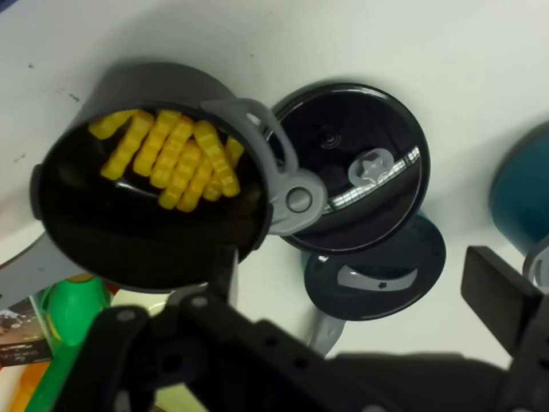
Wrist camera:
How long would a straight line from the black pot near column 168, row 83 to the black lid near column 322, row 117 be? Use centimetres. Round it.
11 cm.
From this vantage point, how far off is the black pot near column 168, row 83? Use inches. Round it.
8 in.
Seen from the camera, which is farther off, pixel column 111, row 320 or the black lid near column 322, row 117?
The black lid near column 322, row 117.
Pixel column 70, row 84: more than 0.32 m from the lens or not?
No.
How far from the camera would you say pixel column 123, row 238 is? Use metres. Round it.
0.27 m.
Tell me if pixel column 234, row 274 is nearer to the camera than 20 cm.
Yes.
